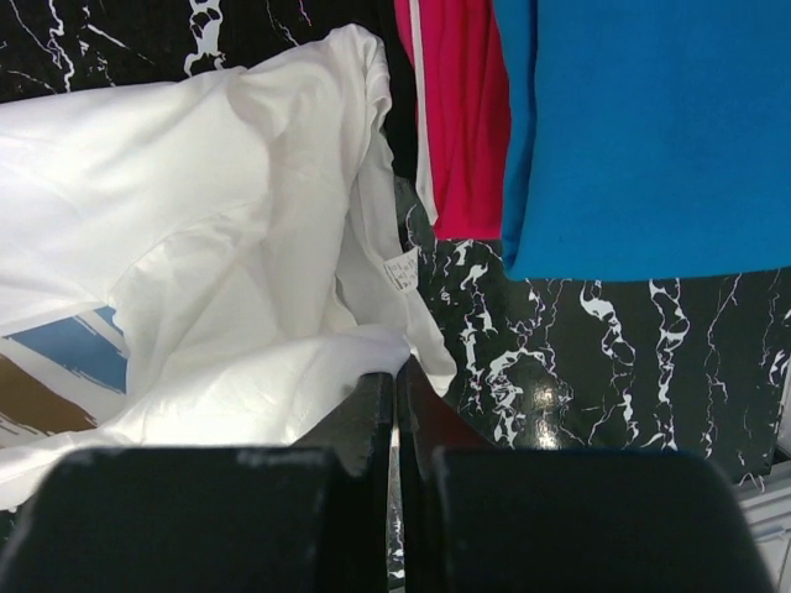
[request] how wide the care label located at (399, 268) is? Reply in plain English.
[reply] Roughly 0.8 inches.
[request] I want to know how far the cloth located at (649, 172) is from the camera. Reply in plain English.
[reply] It's 6.9 inches away.
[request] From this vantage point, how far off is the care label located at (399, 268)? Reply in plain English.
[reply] 11.5 inches from the camera.
